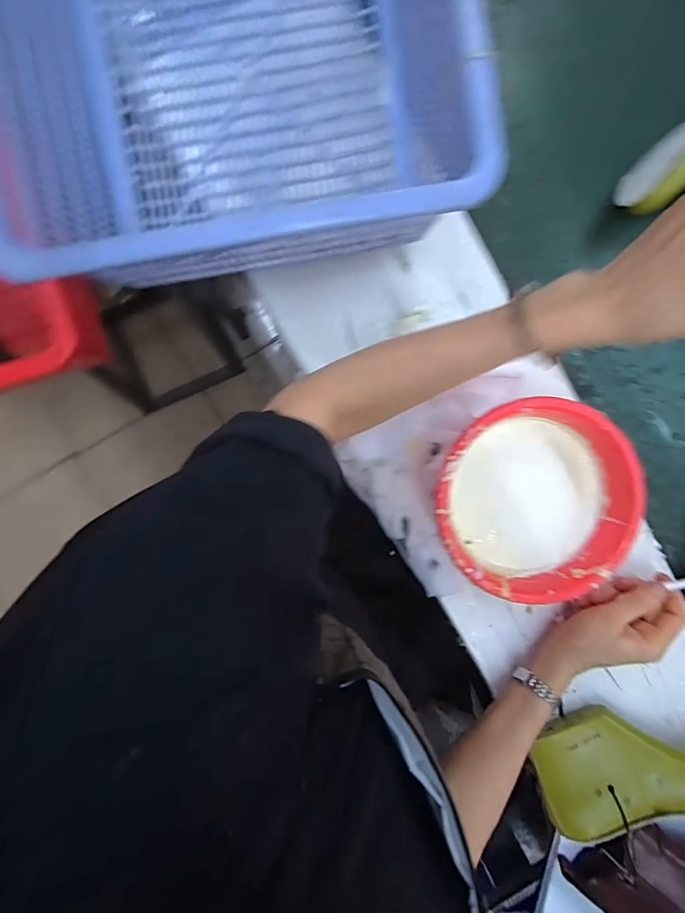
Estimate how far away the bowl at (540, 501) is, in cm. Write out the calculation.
Edges: (434, 501), (647, 501)
Real size: about 21.6 cm
Size in the image = 647 - 434 = 213 px
Focal length: about 420 px
Distance from the camera = focal length * real size / size in the image = 420 * 21.6 / 213 = 42.6 cm
